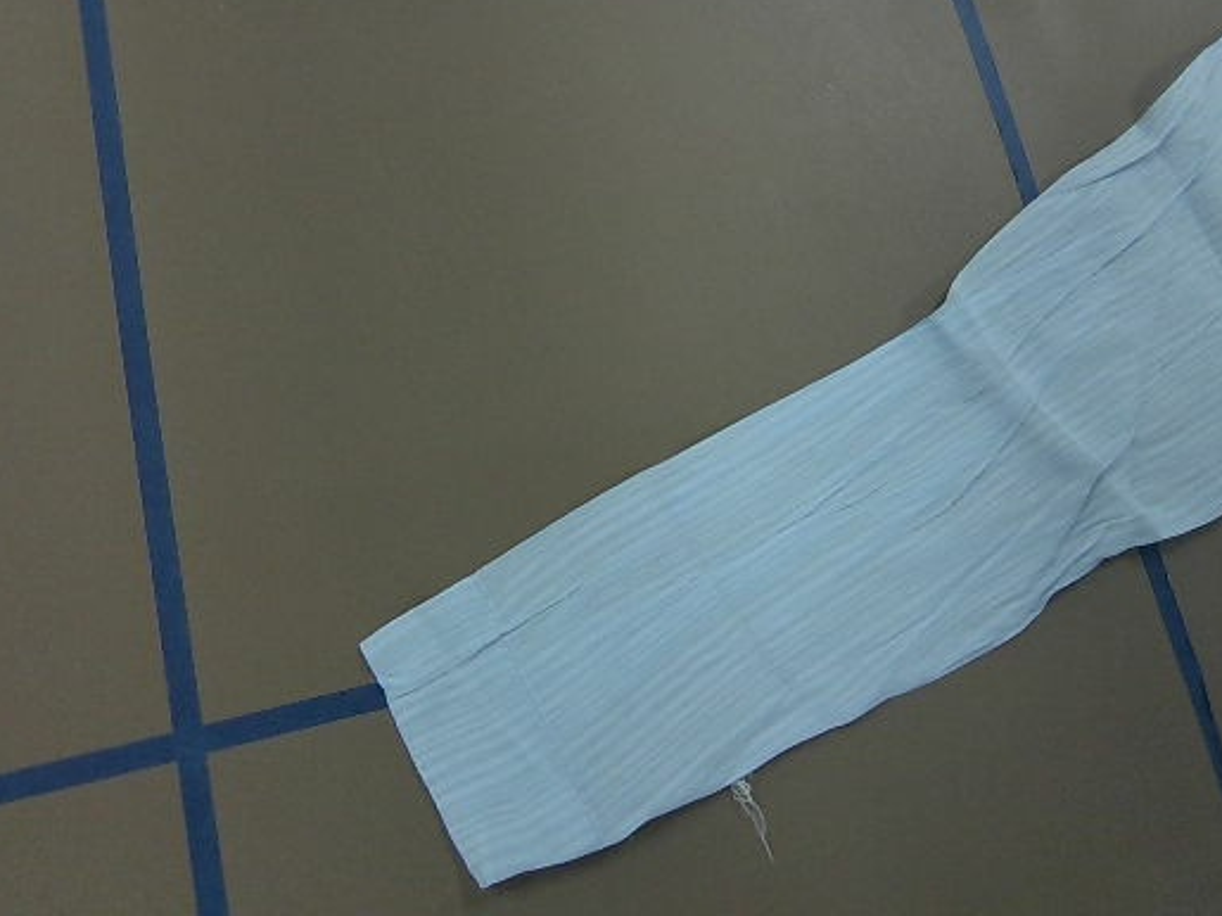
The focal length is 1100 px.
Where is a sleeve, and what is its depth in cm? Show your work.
Position in the image: (1104, 387)
Endpoints: (797, 391), (980, 654)
Size in the image = √((980 − 797)² + (654 − 391)²) = 320 px
True size ≈ 13.3 cm
Depth = focal length × true size ÷ size in the image = 1100 × 13.3 ÷ 320 = 45.7 cm
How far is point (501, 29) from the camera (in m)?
0.497
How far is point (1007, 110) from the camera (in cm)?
54.0
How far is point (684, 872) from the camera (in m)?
0.414
